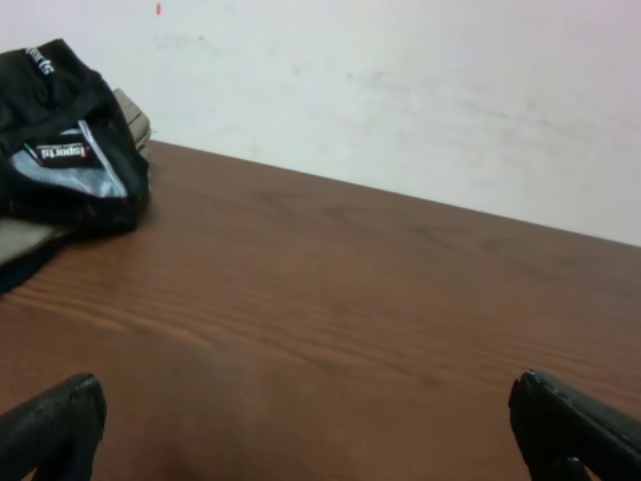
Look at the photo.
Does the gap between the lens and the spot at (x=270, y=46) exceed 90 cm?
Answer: no
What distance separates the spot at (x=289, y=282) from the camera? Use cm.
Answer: About 39.9 cm from the camera.
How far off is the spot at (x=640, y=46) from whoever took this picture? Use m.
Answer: Estimated at 0.528 m.
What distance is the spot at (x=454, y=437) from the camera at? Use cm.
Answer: About 29.9 cm from the camera.
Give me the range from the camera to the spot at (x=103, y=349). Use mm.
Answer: That's 290 mm.
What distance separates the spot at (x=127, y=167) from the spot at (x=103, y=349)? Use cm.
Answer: Roughly 15.7 cm.
